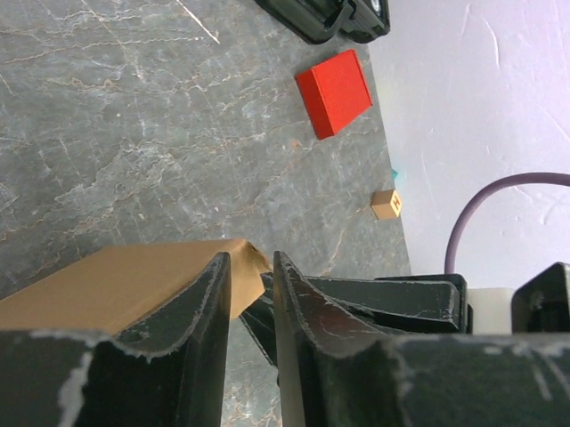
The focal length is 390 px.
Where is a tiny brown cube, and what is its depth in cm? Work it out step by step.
Pixel: (386, 200)
Edge pixels: (371, 206), (400, 203)
Size in the image = √((400 - 371)² + (206 - 203)²) = 29 px
Physical size ≈ 4.1 cm
Distance = focal length · physical size / size in the image = 390 · 4.1 / 29 = 55.1 cm
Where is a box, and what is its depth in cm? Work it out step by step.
Pixel: (331, 84)
Edge pixels: (324, 62), (347, 123)
Size in the image = √((347 - 324)² + (123 - 62)²) = 65 px
Physical size ≈ 7.8 cm
Distance = focal length · physical size / size in the image = 390 · 7.8 / 65 = 46.8 cm
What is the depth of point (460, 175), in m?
0.59
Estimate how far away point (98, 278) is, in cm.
19.4
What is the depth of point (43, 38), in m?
0.24
